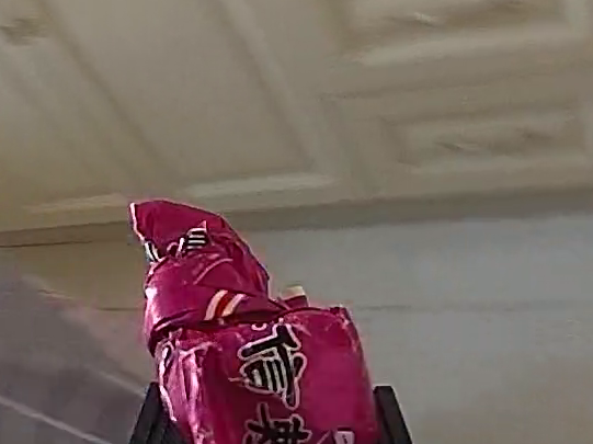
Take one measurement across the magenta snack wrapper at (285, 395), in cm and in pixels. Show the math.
Real size ≈ 3.1 cm
Endpoints: (183, 434), (365, 366)
Size in pixels = √((365 − 183)² + (434 − 366)²) = 194 px
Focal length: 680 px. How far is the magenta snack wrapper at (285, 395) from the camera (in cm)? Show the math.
Distance = focal length × real size / size in pixels = 680 × 3.1 / 194 = 10.9 cm
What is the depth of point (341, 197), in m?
1.083
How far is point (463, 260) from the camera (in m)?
1.034
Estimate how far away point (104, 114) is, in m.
1.055
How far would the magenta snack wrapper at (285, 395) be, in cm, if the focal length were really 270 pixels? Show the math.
Distance = focal length × real size / size in pixels = 270 × 3.1 / 194 = 4.3 cm
